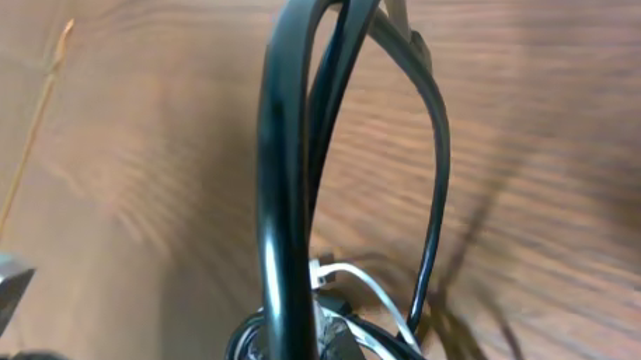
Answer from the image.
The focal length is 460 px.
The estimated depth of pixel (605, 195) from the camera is 0.157 m.
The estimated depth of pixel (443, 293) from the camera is 0.183 m.
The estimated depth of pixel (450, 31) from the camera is 0.216 m.
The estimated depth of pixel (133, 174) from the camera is 0.402 m.
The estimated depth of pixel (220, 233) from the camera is 0.293 m.
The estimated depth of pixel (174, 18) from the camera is 0.433 m.
